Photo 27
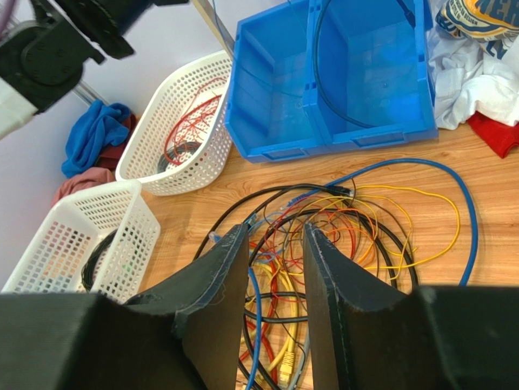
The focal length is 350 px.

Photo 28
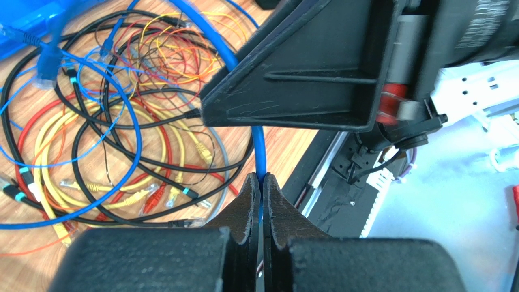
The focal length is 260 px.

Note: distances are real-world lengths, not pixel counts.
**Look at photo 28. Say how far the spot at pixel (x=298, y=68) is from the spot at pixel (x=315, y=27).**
around 1.8 cm

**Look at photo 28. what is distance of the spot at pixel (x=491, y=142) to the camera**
around 62.2 cm

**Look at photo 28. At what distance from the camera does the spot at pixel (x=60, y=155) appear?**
around 33.4 cm

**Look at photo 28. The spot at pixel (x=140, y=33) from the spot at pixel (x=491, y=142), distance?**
around 78.4 cm

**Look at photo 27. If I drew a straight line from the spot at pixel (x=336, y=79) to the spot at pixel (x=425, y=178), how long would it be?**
around 20.8 cm

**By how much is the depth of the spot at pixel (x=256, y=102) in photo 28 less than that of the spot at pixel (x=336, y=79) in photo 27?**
41.2 cm

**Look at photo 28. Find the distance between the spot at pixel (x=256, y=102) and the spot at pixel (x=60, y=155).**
around 33.3 cm

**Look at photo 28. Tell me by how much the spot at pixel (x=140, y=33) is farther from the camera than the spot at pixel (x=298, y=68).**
around 28.0 cm

